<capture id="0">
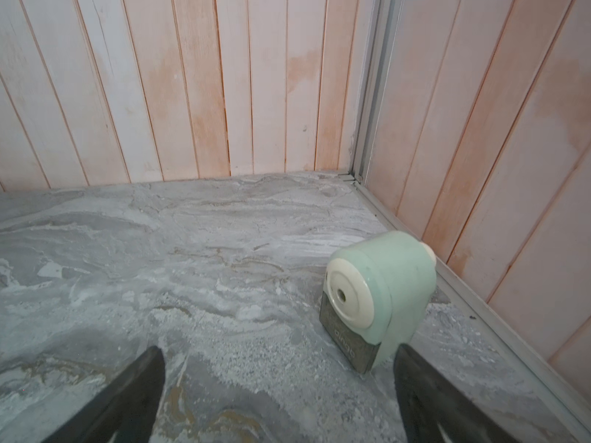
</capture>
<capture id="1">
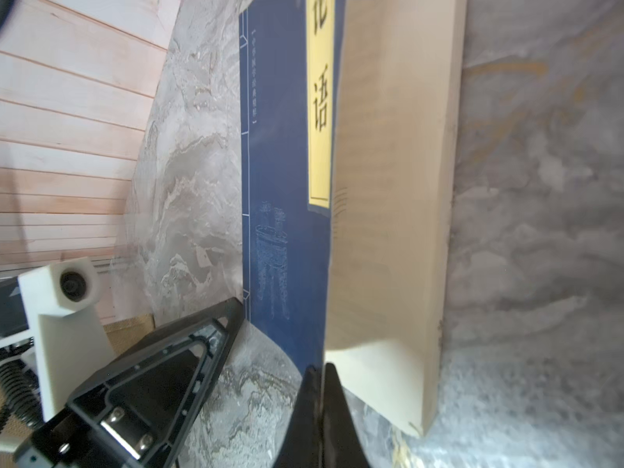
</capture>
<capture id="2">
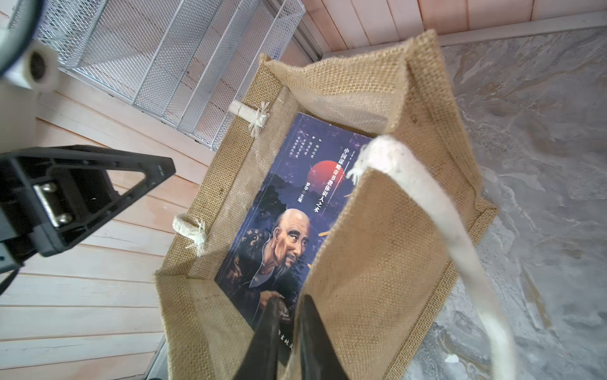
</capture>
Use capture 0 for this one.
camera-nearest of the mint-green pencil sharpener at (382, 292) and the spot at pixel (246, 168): The mint-green pencil sharpener at (382, 292).
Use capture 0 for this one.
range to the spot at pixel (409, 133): 410 mm.
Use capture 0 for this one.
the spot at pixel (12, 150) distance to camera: 421 mm.
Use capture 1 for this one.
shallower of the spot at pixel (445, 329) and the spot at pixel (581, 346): The spot at pixel (581, 346).
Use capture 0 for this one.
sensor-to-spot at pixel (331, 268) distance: 183 mm.
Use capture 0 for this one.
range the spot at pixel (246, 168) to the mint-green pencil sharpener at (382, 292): 414 mm.
